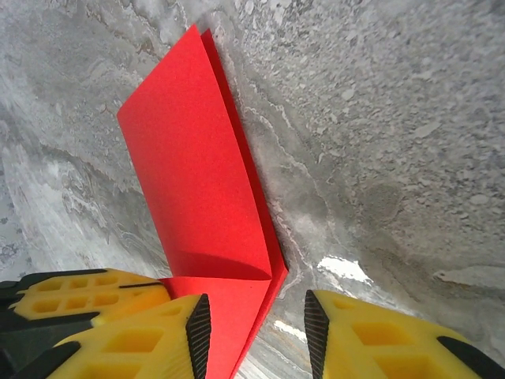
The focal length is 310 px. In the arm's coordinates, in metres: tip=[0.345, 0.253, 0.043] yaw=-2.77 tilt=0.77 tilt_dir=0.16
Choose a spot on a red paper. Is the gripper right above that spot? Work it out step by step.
Red paper: pixel (179, 121)
Where the gripper would land: (311, 268)
Gap right in the picture ≈ -0.066 m
Gap up in the picture ≈ 0.050 m
Picture right, in the arm's axes = (cos(yaw), sin(yaw)) = (cos(-2.77), sin(-2.77)) = (-0.932, -0.363)
Picture up, in the arm's axes = (-sin(yaw), cos(yaw)) = (0.363, -0.932)
Move = gap right × picture right + gap up × picture up = -0.066 × (-0.932, -0.363) + 0.050 × (0.363, -0.932) = (0.080, -0.023) m
Target = tip + move = (0.345, 0.253) + (0.080, -0.023) = (0.425, 0.230) m
Length of the move = √(0.080² + (-0.023)²) = 0.083 m
Lined up (within 0.02 m)? 0.083 ≥ 0.02, so no
